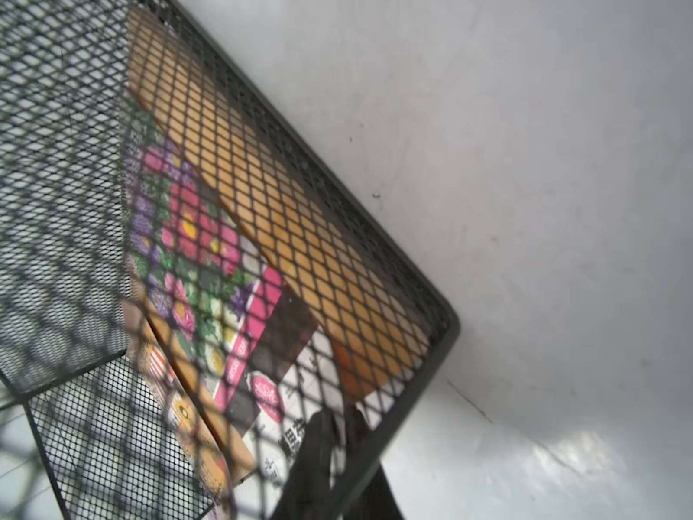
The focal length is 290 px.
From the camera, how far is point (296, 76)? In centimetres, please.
Close to 8.9 cm.
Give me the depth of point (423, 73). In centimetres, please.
I'd estimate 6.7 cm.
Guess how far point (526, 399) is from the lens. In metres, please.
It's about 0.073 m away.
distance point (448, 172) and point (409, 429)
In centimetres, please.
Roughly 7.9 cm.
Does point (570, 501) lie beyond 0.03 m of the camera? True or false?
true
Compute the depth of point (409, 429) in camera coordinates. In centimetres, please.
Its depth is about 10.0 cm.
